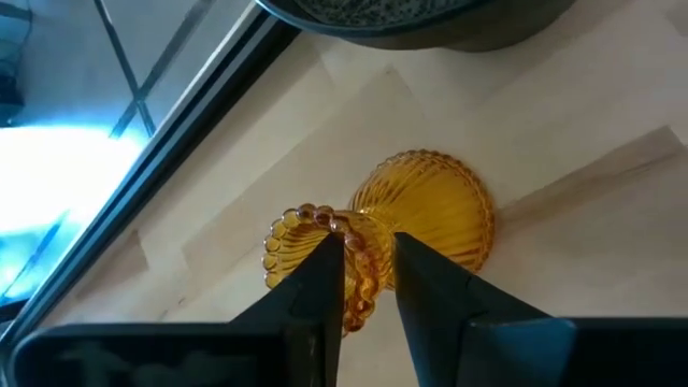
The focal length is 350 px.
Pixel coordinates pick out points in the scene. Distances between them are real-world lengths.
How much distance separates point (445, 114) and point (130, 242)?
31.1 cm

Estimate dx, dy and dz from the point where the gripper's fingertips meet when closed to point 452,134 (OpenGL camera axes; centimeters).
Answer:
(4.1, 4.5, -5.3)

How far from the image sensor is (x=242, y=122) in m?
0.234

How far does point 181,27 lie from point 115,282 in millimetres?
1537

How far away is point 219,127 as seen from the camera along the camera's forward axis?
0.246 m

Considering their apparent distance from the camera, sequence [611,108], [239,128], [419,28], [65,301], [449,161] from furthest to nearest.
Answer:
[65,301], [239,128], [449,161], [611,108], [419,28]

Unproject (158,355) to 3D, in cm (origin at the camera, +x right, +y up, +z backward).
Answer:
(-1.8, -1.6, -3.4)

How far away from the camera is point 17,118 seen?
8.943ft

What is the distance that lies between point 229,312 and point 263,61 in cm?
18.1

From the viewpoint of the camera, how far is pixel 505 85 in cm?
14.8

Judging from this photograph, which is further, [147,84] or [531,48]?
[147,84]

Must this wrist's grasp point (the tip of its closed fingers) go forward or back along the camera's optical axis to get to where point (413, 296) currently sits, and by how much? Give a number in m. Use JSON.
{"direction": "back", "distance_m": 0.022}

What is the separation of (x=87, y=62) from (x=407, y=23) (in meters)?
2.616

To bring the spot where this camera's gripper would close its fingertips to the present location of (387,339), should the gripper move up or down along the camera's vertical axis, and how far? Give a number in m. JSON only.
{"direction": "down", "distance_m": 0.062}

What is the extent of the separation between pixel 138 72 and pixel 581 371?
2.138 meters

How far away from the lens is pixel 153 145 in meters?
0.268

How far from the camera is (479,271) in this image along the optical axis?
0.530 ft

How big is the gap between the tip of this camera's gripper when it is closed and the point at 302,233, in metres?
0.027

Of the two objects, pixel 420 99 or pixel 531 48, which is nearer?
pixel 531 48

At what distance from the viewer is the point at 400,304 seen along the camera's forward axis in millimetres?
99

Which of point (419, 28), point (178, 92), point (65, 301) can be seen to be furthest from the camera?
point (178, 92)

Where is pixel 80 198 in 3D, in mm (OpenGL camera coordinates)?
(-1724, -47, -2283)

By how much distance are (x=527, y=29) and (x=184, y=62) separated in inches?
67.59

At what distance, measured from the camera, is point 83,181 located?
2.233m

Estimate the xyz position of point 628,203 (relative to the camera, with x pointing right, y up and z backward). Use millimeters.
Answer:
(107, -5, -129)

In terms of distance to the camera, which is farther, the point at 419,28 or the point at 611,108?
the point at 611,108

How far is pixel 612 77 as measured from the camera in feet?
0.421
